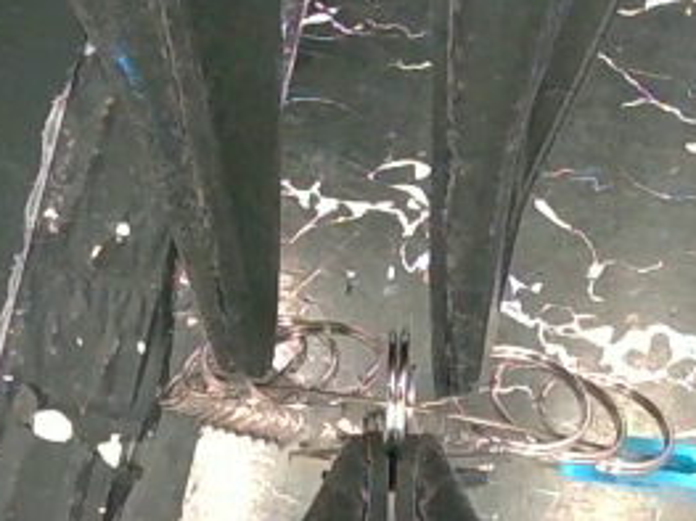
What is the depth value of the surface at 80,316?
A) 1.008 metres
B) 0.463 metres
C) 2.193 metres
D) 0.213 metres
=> B
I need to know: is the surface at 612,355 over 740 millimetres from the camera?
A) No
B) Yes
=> A
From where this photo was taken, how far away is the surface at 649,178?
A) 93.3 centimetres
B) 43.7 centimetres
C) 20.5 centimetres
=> B
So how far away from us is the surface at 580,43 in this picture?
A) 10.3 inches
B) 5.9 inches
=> B
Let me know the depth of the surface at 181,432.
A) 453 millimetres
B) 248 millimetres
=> A
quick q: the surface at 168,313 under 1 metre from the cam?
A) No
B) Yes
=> B
